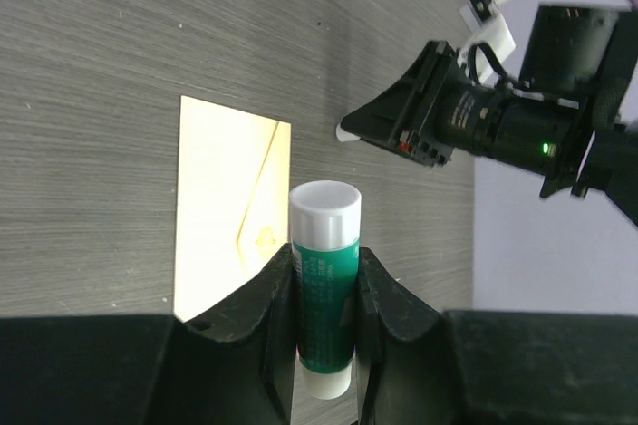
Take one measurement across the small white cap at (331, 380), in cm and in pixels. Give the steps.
Actual size ≈ 1.5 cm
Endpoints: (303, 383), (350, 379)
Size in pixels = √((350 - 303)² + (383 - 379)²) = 47 px
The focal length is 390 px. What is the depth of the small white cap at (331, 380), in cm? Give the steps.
Depth = focal length × actual size / size in pixels = 390 × 1.5 / 47 = 12.4 cm
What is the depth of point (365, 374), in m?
0.097
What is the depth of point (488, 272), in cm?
73.3
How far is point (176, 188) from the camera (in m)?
0.284
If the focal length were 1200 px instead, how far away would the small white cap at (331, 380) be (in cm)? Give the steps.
Depth = focal length × actual size / size in pixels = 1200 × 1.5 / 47 = 38.3 cm
